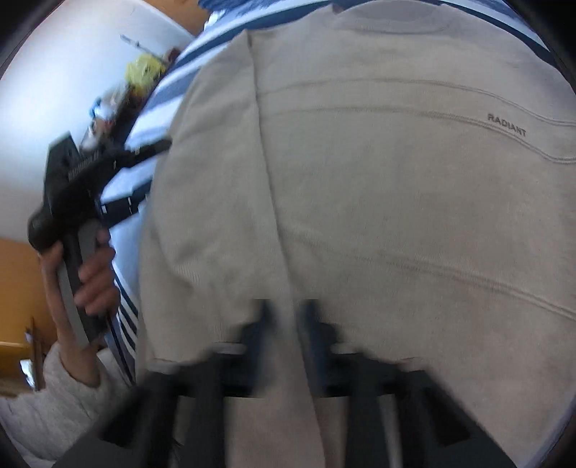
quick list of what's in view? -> A large beige piece of fabric or clothing, a striped cloth, a hand holding a black gripper-like device, and some blurry clutter in the background.
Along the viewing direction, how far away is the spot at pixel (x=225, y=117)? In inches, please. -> about 7.4 inches
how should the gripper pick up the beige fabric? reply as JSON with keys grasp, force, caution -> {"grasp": "pinch a loose edge or fold", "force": "light but firm", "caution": "don't catch the striped cloth underneath"}
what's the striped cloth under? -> the beige fabric
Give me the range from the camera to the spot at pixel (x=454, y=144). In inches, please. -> about 4.2 inches
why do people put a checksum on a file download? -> It lets you check that the file arrived without being corrupted or changed.
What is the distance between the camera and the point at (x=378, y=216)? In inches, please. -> about 5.1 inches
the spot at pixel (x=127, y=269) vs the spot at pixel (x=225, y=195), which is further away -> the spot at pixel (x=127, y=269)
